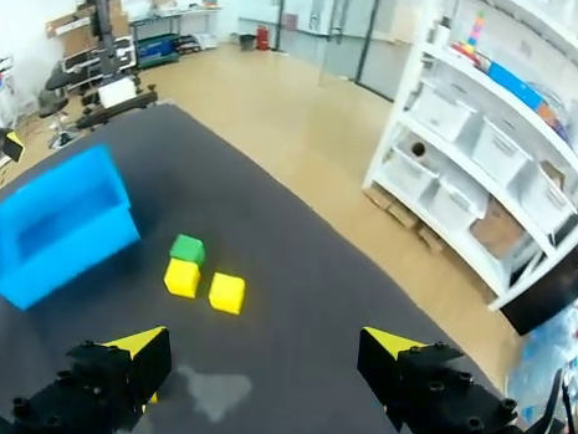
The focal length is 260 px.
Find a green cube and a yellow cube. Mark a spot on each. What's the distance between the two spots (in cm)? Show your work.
Green cube: at (187, 248), depth ≈ 29.1 cm
Yellow cube: at (229, 289), depth ≈ 26.6 cm
Difference across the image ≈ 6.8 cm
Depth difference = 29.1 - 26.6 = 2.5 cm
Distance = √(difference across the image² + depth difference²) = √(6.8² + 2.5²) = 7.2 cm
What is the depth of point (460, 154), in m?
0.949
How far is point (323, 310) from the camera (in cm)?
29.4
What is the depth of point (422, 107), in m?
1.001
